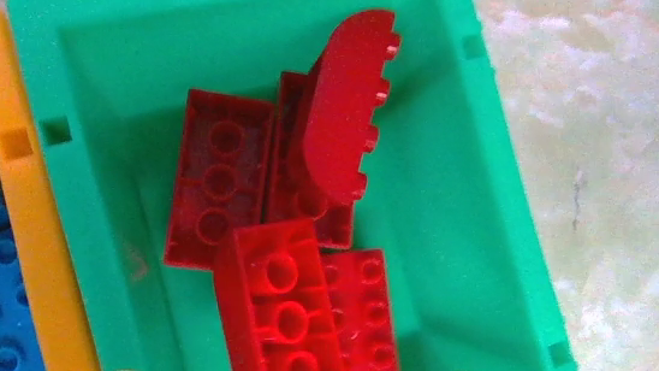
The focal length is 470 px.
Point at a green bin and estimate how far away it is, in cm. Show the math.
Position in the image: (230, 3)
Endpoints: (81, 287), (518, 165)
Span in pixels = √((518 - 81)² + (287 - 165)²) = 454 px
Physical span ≈ 11.9 cm
Depth = focal length · physical span / span in pixels = 470 · 11.9 / 454 = 12.3 cm
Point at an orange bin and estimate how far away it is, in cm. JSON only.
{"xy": [37, 233], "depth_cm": 11.1}
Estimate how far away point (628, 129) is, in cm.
22.9
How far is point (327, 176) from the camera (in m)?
0.144
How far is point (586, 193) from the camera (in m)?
0.223
